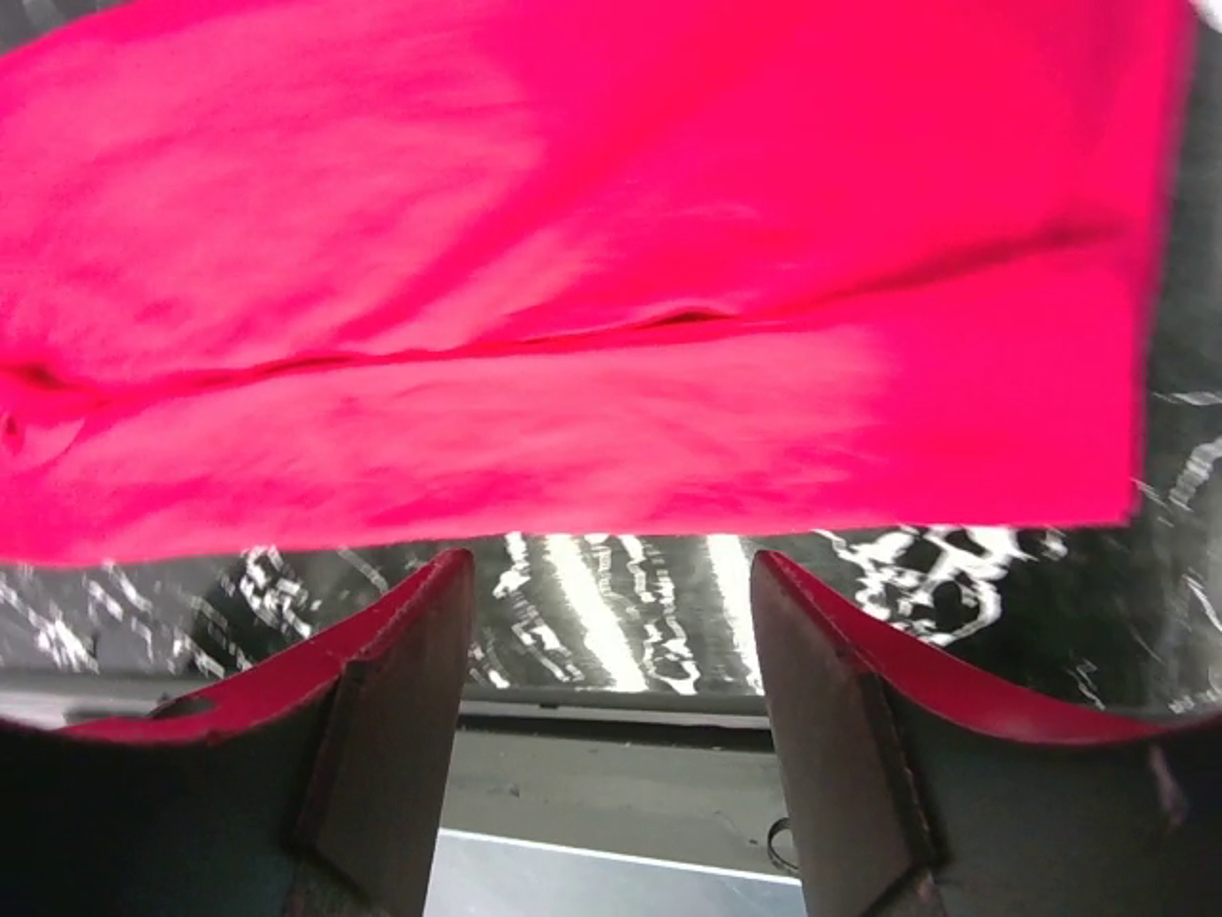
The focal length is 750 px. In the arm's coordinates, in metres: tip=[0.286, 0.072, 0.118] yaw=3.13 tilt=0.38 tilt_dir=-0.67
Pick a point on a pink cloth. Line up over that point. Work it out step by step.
Pink cloth: pixel (354, 266)
Spot straight below the gripper: (712, 343)
Offset right in the picture ≈ -0.124 m
Offset up in the picture ≈ 0.010 m
Picture right, in the arm's axes = (cos(yaw), sin(yaw)) = (cos(3.13), sin(3.13)) = (-1.000, 0.012)
Picture up, in the arm's axes = (-sin(yaw), cos(yaw)) = (-0.012, -1.000)
Move = offset right * picture right + offset up * picture up = -0.124 * (-1.000, 0.012) + 0.010 * (-0.012, -1.000) = (0.124, -0.011) m
Goal = tip + move = (0.286, 0.072) + (0.124, -0.011) = (0.410, 0.061) m
Distance to move = sqrt(0.124^2 + (-0.011)^2) = 0.124 m
Lined up already (within 0.02 m)? 0.124 >= 0.02, so no
